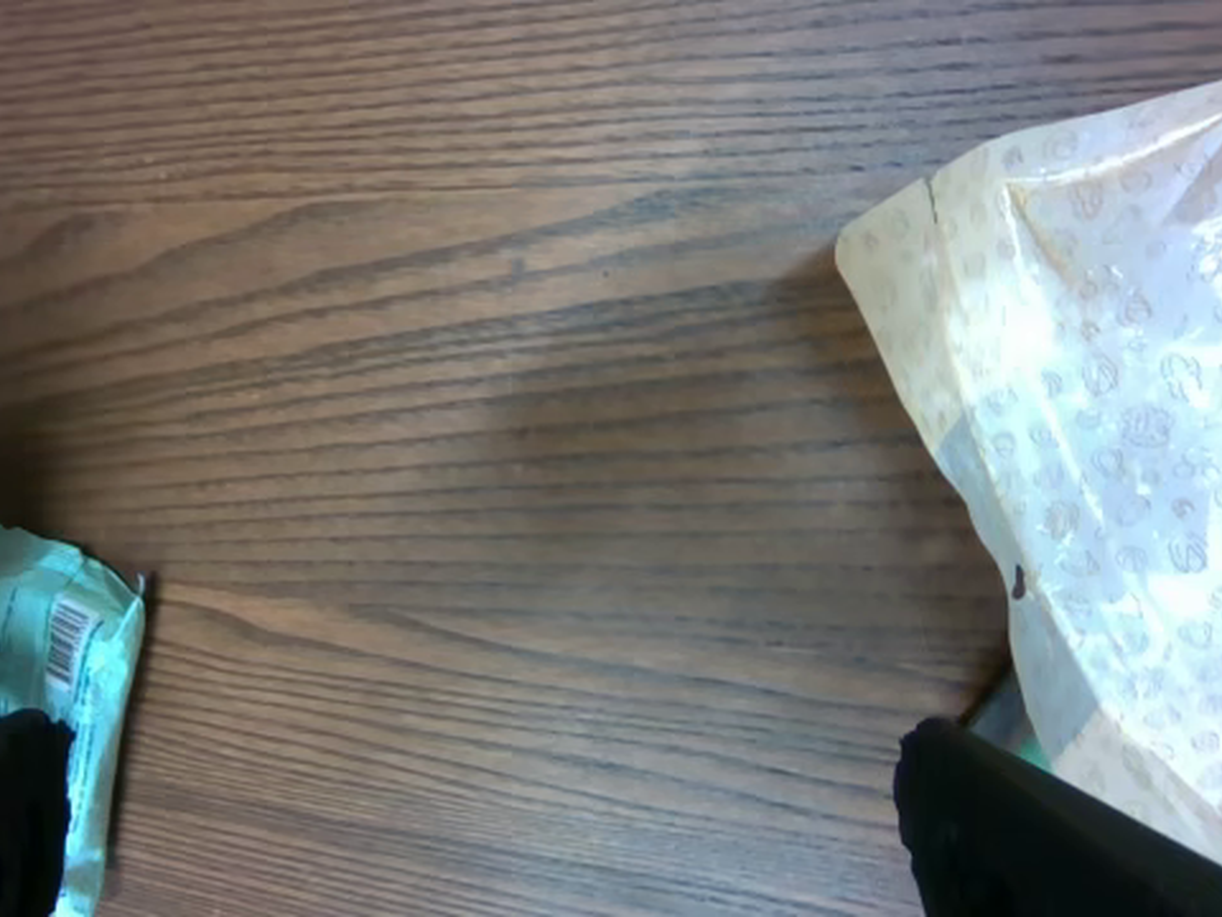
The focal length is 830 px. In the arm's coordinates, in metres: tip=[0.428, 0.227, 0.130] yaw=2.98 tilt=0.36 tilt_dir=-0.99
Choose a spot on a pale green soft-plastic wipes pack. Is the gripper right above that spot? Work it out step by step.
Pale green soft-plastic wipes pack: at (39, 615)
Going straight down, the gripper lands at: (631, 506)
Error right in the picture: about -0.185 m
Error up in the picture: about -0.044 m
Picture right, in the arm's axes = (cos(yaw), sin(yaw)) = (cos(2.98), sin(2.98)) = (-0.987, 0.161)
Picture up, in the arm's axes = (-sin(yaw), cos(yaw)) = (-0.161, -0.987)
Move = error right * picture right + error up * picture up = -0.185 * (-0.987, 0.161) + (-0.044) * (-0.161, -0.987) = (0.190, 0.014) m
Goal = tip + move = (0.428, 0.227) + (0.190, 0.014) = (0.618, 0.241) m
Length of the move = sqrt(0.190^2 + 0.014^2) = 0.191 m
Lined up (within 0.02 m)? 0.191 >= 0.02, so no
